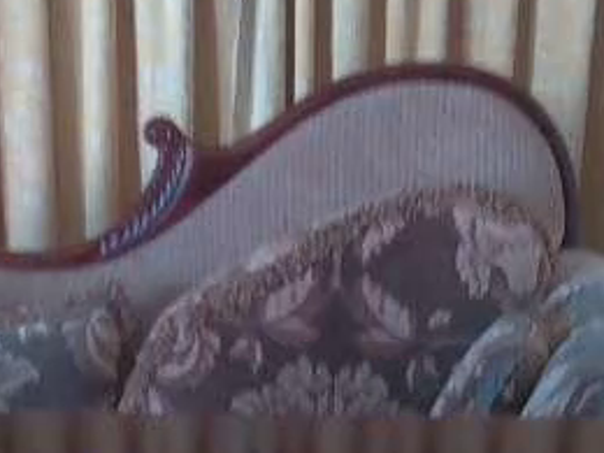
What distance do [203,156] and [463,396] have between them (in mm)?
790

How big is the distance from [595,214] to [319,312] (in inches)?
45.19

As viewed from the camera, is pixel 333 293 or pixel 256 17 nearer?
pixel 333 293

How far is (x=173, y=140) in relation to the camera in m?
1.792

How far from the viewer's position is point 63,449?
0.546 meters

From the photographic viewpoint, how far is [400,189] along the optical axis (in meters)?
1.590

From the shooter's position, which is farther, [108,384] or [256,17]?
[256,17]

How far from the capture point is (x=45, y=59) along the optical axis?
2.241 metres

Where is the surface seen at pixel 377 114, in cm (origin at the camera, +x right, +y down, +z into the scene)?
(14.1, -20.9, 176.5)

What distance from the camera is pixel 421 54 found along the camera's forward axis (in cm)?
231.0

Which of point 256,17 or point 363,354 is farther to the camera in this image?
point 256,17

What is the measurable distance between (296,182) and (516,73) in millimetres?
879

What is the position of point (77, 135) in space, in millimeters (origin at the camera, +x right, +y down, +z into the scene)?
(-566, -227, 2286)

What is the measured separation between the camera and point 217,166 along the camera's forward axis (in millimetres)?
1806

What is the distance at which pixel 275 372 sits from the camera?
4.941ft

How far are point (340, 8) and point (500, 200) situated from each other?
36.04 inches

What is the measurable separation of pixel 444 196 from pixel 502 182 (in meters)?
0.206

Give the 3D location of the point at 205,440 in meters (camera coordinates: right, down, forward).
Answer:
(-0.062, 0.138, 0.573)

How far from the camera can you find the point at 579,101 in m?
2.362

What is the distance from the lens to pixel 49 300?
1645mm

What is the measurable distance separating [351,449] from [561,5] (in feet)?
6.518
